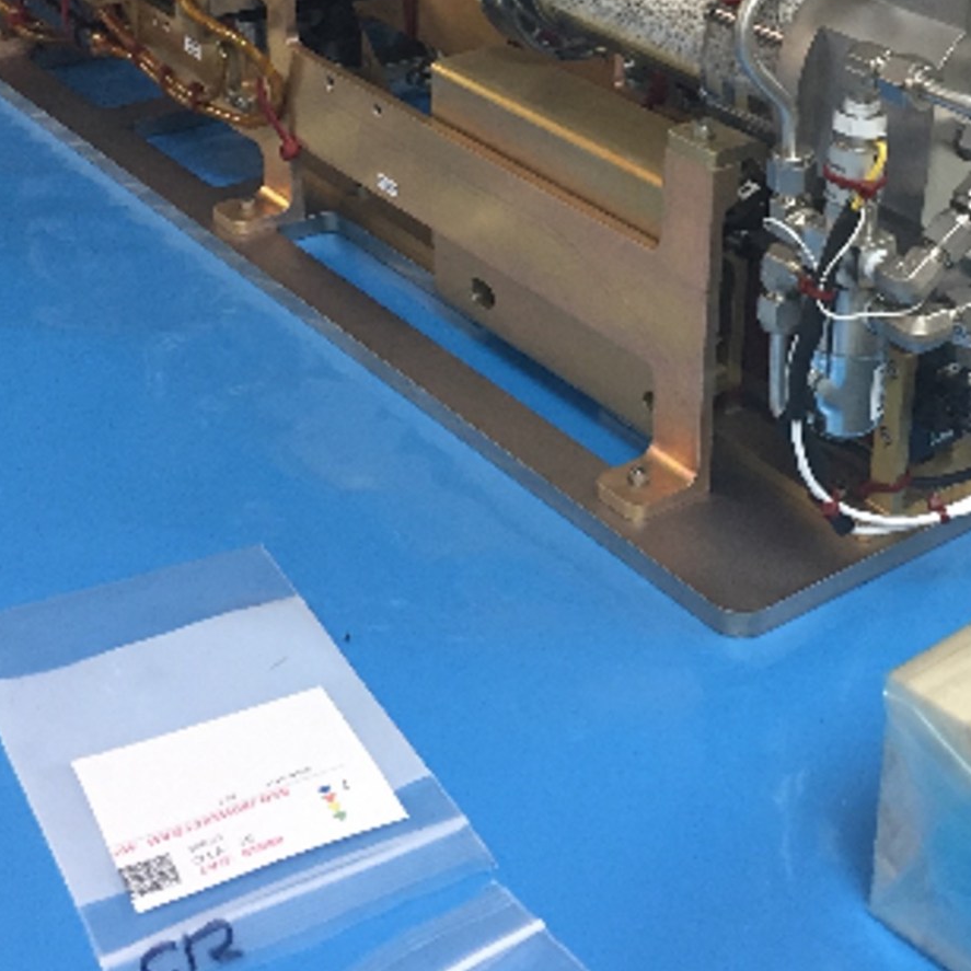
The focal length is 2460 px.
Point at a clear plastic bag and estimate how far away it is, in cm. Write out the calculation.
Location: (177, 689)
Edge pixels: (16, 608), (384, 913)
Apparent size = sqrt((384 - 16)**2 + (913 - 608)**2) = 478 px
True size ~ 20.9 cm
Distance from the camera = focal length * true size / apparent size = 2460 * 20.9 / 478 = 107.6 cm
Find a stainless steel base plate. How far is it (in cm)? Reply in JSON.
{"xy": [678, 547], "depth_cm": 118.6}
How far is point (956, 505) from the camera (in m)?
1.19
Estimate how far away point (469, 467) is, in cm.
126.2
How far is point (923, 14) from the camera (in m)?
1.10
